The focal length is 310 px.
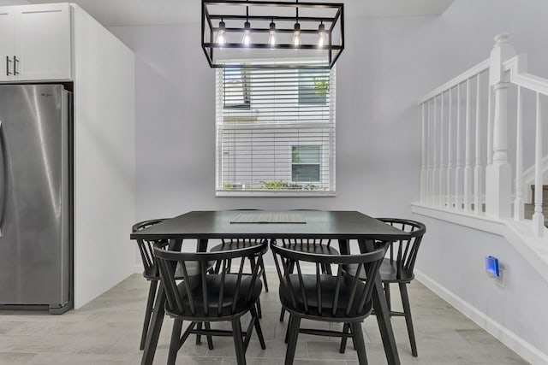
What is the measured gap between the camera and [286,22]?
3.48 metres

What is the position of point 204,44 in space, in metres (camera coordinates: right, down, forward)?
(-0.43, -0.85, 1.91)

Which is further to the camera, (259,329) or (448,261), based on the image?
(448,261)

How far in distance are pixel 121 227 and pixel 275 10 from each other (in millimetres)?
2816

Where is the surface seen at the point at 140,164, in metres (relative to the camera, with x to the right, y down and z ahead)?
(-1.54, -0.21, 3.58)

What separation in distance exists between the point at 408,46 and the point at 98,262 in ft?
12.8

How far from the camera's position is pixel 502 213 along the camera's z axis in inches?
81.5

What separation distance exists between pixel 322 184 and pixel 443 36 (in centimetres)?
210

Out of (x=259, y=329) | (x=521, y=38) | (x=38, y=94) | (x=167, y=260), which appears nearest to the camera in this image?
(x=167, y=260)

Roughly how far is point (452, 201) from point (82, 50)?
140 inches

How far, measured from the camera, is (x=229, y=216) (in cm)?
237

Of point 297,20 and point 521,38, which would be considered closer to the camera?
point 297,20

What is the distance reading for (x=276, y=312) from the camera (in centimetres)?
249

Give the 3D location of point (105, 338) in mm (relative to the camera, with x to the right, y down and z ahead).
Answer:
(-1149, 1064, 2117)

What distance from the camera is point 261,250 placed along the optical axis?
1.53 metres

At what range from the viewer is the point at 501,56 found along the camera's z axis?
2.03 meters

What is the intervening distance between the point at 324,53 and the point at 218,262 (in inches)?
100

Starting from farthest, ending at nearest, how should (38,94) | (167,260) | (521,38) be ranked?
(521,38)
(38,94)
(167,260)

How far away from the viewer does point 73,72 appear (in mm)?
2592

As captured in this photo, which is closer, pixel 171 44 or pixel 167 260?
pixel 167 260

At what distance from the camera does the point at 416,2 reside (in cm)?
322

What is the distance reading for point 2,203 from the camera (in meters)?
2.45

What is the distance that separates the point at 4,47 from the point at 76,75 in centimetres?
67
